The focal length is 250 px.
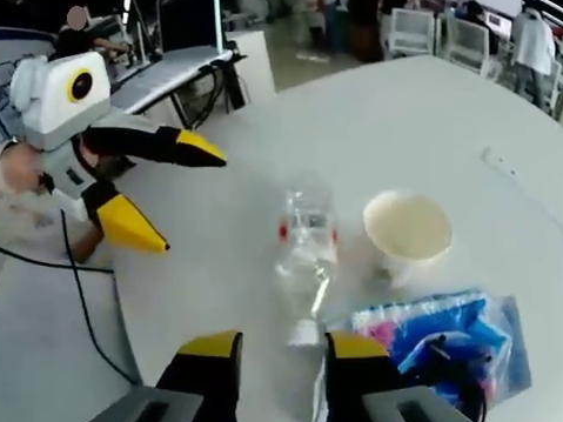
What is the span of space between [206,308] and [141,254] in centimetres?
13.6

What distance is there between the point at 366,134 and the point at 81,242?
778 millimetres

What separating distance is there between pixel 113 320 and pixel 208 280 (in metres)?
0.14

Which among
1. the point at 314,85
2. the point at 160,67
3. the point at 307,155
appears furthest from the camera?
the point at 314,85

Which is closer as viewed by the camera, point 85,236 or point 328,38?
point 85,236

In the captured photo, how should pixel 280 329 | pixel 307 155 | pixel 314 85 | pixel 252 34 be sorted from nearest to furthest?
pixel 280 329, pixel 307 155, pixel 314 85, pixel 252 34

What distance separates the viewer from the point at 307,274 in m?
0.20

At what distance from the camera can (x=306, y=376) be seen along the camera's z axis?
178mm

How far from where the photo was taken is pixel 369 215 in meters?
0.19

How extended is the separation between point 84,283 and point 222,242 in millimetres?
195

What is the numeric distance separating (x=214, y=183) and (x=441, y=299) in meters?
0.33

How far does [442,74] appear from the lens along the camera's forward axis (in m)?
0.58

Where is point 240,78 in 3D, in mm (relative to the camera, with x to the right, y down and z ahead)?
(-315, -1040, 1727)

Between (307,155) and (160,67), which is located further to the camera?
(160,67)

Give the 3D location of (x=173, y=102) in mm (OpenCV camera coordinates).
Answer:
(-681, -697, 1371)

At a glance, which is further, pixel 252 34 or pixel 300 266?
pixel 252 34

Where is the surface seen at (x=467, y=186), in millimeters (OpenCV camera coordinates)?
(267, -39, 284)

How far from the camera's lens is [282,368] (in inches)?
7.33

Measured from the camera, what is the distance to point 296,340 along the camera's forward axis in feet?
0.56

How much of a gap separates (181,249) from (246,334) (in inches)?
5.50

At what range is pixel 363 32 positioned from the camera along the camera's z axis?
8.013 ft

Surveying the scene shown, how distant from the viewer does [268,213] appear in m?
0.31

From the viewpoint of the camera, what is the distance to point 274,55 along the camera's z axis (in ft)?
11.08
